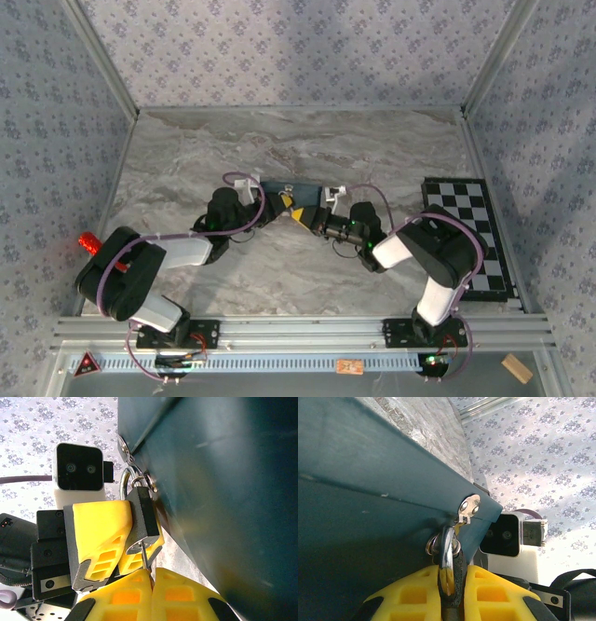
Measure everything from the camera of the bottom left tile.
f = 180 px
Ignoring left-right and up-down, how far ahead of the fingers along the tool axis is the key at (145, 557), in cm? roughly 1 cm
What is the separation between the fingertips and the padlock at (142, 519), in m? roughly 0.03 m
